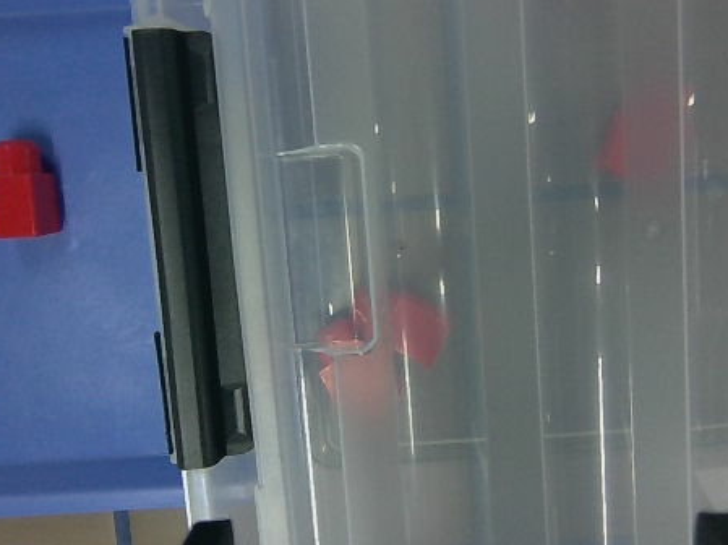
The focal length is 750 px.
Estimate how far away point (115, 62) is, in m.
0.436
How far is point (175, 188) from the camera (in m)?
0.280
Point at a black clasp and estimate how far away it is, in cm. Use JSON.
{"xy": [188, 244], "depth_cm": 28.4}
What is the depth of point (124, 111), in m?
0.440
